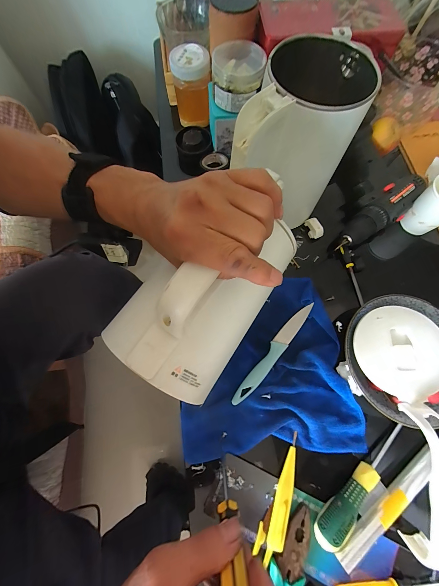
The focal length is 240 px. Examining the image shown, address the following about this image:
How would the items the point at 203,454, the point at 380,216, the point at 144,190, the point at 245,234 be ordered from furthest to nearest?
1. the point at 380,216
2. the point at 203,454
3. the point at 144,190
4. the point at 245,234

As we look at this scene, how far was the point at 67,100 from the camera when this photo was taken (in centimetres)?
54.8

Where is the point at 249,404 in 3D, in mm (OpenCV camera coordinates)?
(43, 159, 341)

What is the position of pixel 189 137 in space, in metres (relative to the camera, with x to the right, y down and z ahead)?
(-0.056, -0.294, 0.450)

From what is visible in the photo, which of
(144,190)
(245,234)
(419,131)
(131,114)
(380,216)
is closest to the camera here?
(245,234)

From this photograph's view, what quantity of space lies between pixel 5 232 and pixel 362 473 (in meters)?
0.764

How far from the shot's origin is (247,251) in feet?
0.575

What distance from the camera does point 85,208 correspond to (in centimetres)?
22.5

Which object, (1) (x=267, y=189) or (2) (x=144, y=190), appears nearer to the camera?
(1) (x=267, y=189)

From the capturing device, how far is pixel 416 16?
0.493 meters

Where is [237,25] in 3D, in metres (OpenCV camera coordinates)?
(0.028, -0.407, 0.364)

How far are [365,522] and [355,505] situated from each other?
30 mm

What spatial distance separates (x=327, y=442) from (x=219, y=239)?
1.071 feet

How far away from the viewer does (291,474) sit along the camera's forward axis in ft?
1.030

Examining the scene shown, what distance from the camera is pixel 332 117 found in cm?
27.3

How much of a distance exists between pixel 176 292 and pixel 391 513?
0.376 m

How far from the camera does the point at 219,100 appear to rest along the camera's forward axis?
382mm

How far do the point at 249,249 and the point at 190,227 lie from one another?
0.045m

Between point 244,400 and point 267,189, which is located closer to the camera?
point 267,189

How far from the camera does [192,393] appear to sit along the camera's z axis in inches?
9.72

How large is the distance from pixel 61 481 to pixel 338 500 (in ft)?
1.768

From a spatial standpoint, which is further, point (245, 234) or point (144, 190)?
point (144, 190)

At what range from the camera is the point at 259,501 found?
311 millimetres
